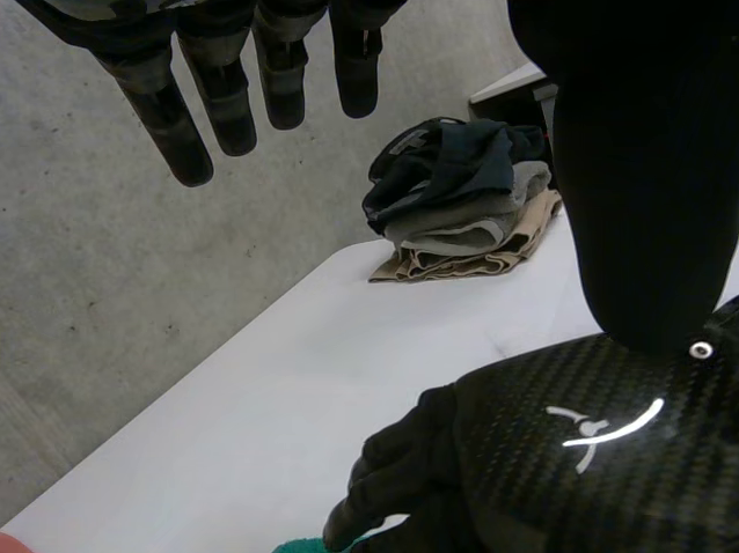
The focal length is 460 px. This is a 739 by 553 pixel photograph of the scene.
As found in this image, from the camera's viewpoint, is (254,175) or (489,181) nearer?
(489,181)

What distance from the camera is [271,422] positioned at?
0.488m

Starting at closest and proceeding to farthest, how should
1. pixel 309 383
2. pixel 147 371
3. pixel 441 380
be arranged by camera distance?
pixel 441 380
pixel 309 383
pixel 147 371

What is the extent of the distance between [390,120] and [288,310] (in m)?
0.715

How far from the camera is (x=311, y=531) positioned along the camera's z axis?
13.10 inches

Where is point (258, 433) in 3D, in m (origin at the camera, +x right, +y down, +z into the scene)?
(-0.117, 0.166, 0.478)

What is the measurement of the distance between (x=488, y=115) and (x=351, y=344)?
1.535 m

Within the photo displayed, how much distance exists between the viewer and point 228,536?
14.16 inches

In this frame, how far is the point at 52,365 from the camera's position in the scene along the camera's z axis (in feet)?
1.898

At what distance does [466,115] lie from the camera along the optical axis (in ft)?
5.515

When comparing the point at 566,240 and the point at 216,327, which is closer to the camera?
the point at 566,240

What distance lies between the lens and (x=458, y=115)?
1624mm

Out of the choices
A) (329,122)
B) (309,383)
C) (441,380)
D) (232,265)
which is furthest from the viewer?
(329,122)

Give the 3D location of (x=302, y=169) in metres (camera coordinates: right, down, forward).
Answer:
(-0.143, -0.230, 0.978)

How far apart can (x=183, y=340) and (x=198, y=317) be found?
0.046 m

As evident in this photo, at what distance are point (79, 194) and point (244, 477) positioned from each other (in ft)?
1.513

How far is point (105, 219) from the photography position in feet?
2.126

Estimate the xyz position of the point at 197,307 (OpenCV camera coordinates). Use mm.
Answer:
(-284, 51, 749)

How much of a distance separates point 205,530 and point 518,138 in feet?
1.932

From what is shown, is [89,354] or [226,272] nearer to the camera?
[89,354]

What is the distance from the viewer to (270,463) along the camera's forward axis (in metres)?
0.424

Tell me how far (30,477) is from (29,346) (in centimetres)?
15.8

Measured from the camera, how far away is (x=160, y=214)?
715 mm
